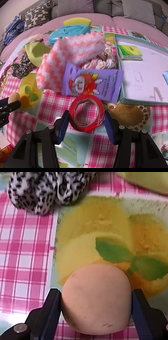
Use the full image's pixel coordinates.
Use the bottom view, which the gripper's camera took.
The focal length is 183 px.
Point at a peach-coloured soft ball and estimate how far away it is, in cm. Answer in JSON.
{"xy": [96, 299], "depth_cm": 10.6}
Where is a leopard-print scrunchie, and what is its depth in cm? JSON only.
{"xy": [54, 178], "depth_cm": 15.5}
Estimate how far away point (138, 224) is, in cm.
17.0
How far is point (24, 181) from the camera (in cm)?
13.6
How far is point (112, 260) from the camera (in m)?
0.158
